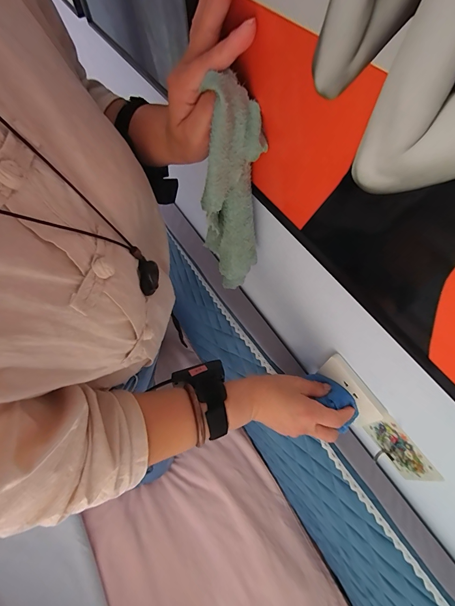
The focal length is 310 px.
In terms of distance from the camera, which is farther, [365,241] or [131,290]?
[365,241]

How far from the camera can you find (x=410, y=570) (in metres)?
0.377

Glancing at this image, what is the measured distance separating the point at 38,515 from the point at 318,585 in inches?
24.83

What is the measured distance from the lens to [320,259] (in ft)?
0.887

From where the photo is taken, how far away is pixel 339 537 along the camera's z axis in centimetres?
52.3

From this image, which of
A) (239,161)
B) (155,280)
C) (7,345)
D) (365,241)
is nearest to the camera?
(7,345)

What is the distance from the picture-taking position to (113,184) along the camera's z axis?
0.250 meters

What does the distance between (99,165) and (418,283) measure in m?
0.385

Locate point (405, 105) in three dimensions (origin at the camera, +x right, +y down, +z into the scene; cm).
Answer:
(8.7, -9.7, 15.0)

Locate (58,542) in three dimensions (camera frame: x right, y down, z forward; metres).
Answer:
(-0.355, 0.502, 0.651)

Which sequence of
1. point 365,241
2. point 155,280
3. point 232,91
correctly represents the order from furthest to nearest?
point 365,241
point 155,280
point 232,91

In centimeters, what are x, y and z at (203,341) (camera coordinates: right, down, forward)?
(-6.1, 9.7, 78.7)

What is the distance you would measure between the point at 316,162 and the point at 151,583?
83.2 cm

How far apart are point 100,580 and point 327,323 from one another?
0.722m

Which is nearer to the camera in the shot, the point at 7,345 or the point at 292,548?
the point at 7,345

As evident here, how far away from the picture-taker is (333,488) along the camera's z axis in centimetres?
47.2

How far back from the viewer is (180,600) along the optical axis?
24.69 inches

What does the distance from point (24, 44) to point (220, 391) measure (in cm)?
34.4

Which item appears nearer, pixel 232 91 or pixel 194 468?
pixel 232 91

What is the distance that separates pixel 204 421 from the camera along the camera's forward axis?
1.124 ft

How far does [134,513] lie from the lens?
72.0 cm

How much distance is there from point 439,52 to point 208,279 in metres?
0.493

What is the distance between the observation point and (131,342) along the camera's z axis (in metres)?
0.283
